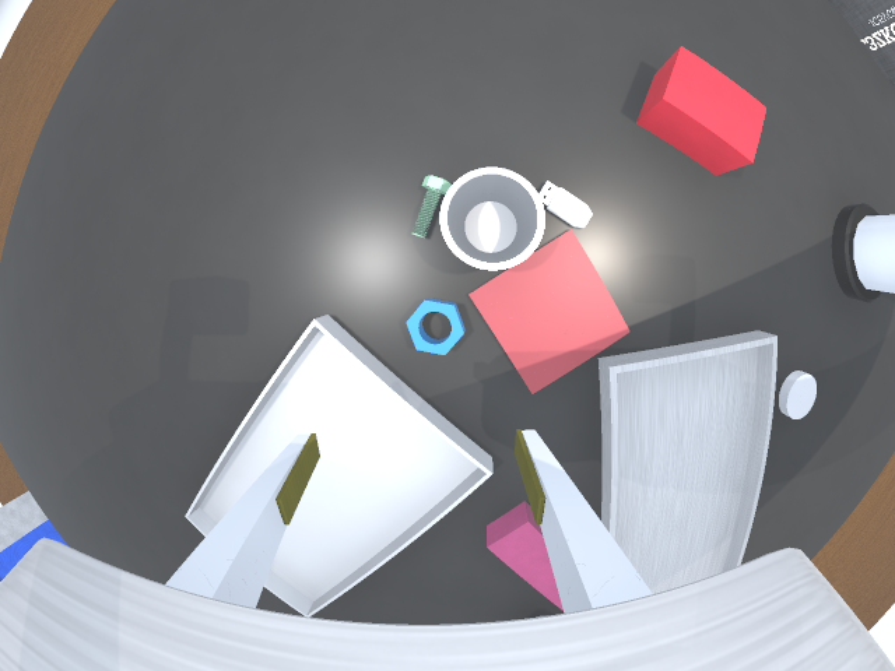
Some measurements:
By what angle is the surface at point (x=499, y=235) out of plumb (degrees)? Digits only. 90
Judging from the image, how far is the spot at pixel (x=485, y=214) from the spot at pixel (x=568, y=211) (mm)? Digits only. 53
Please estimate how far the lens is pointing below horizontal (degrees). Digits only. 79
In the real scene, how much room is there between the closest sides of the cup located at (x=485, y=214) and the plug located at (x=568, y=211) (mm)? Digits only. 12
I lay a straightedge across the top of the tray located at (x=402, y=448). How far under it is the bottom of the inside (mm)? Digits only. 21
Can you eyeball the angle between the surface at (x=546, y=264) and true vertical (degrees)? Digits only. 90
